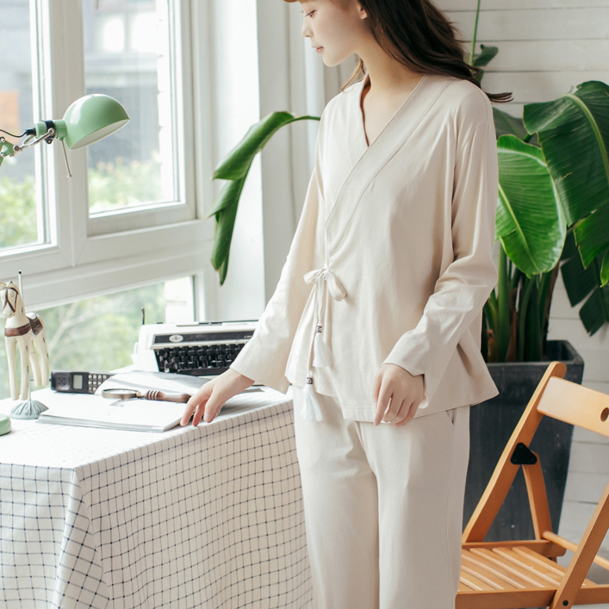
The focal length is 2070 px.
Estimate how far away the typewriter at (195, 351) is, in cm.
437.6
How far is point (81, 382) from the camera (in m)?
4.283
